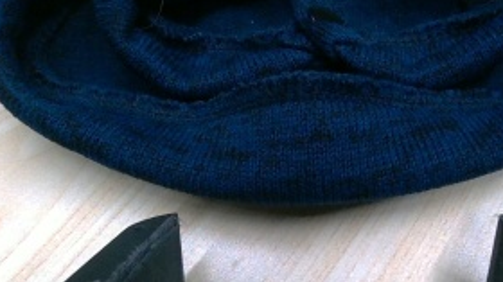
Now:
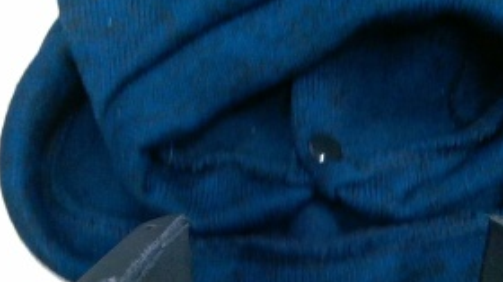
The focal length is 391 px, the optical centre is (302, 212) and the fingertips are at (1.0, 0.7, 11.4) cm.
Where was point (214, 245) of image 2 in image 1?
[198, 105]
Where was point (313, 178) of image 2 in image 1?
[311, 40]
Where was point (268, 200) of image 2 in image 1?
[261, 58]
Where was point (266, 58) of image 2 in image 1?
out of view
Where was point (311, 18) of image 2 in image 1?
out of view
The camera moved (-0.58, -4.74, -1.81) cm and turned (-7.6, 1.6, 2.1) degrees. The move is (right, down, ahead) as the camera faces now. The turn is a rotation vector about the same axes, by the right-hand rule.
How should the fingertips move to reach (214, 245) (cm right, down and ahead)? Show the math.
Match in image 1: (198, 105)
Lens distortion: small
With the camera's turn undone = (198, 105) rotated by (7.6, -1.6, -2.1) degrees = (176, 50)
Parallax in y = 50 - 245 = -195 px
Pixels from centre = 50 - 212 = -162 px
Depth = (focal length × move down - pixels from centre × move ahead) / parallax = (391 × (-4.74) - (-162) × (-1.81)) / (-195) = (-1853.34 - 293.22) / (-195) = -2146.56 / (-195) = 11.0 cm
Right of the camera = (x - centre x) × depth / focal length = (214 - 302) × 11.0 / 391 = -2.5 cm
Down from the camera = (y - centre y) × depth / focal length = (245 - 212) × 11.0 / 391 = 0.9 cm
Offset = (right, down, depth) - fingertips = (-2.5, 0.9, 11.0) - (1.0, 0.7, 11.4) = (-3.5, 0.2, -0.4) cm
Would closing now pinch that exact spot? maybe
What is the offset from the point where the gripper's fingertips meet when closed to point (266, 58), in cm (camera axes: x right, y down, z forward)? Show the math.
Match in image 1: out of view, so can't triangulate
Estimated depth ≈ 12.3 cm
Right of the camera = (x - centre x) × depth / focal length = (266 - 302) × 12.3 / 391 = -1.1 cm
Down from the camera = (y - centre y) × depth / focal length = (58 - 212) × 12.3 / 391 = -4.8 cm
Offset = (right, down, depth) - fingertips = (-1.1, -4.8, 12.3) - (1.0, 0.7, 11.4) = (-2.1, -5.5, 0.9) cm
Would closing now pinch that exact spot? no
